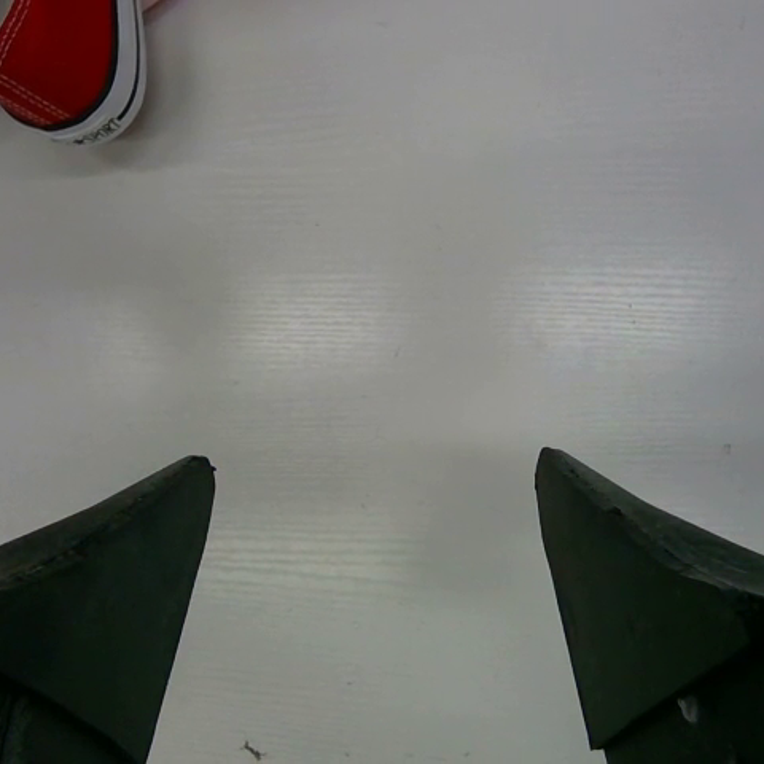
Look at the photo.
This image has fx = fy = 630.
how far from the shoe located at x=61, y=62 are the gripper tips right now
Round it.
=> 22 cm.
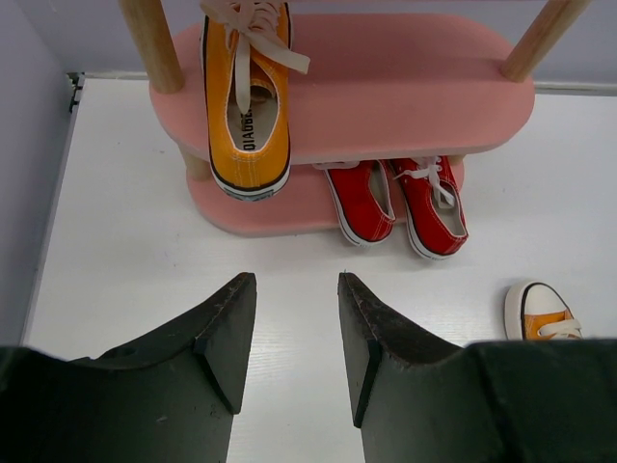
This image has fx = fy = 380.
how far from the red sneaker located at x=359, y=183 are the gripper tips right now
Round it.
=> 34 cm.
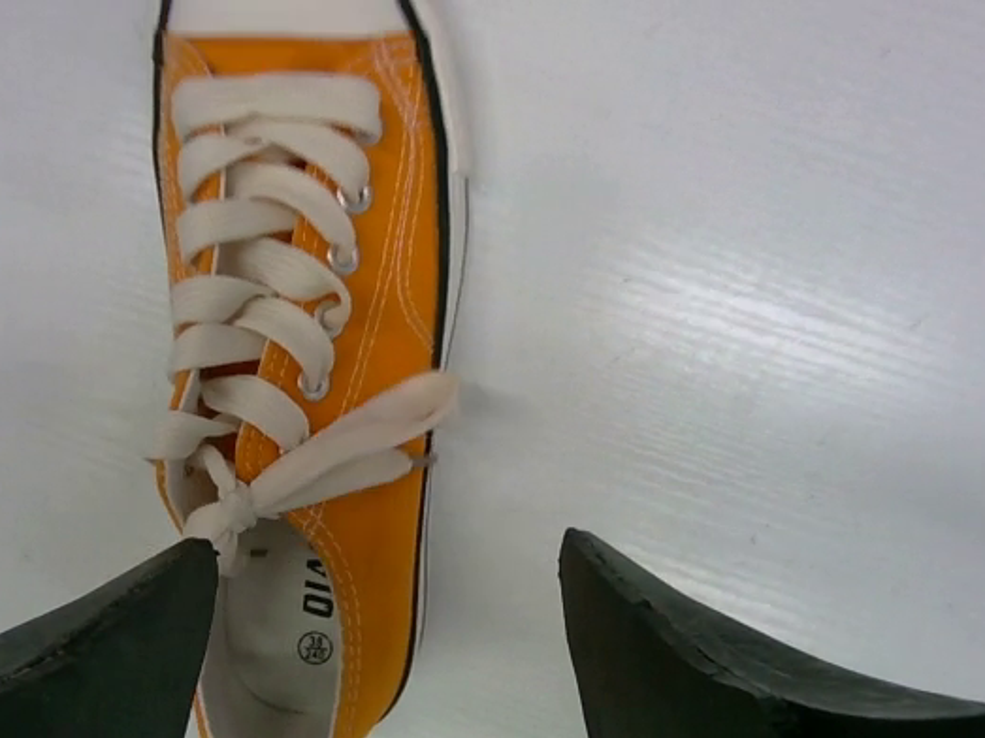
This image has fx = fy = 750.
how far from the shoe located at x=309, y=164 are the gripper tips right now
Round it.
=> 10 cm.
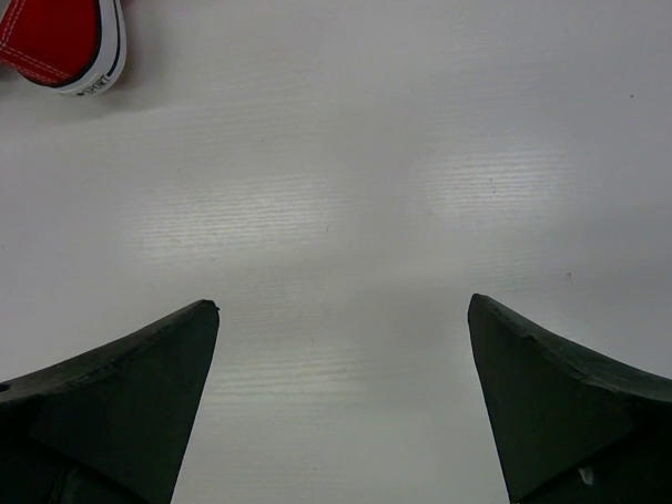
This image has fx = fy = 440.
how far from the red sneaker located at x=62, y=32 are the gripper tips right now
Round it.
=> 23 cm.
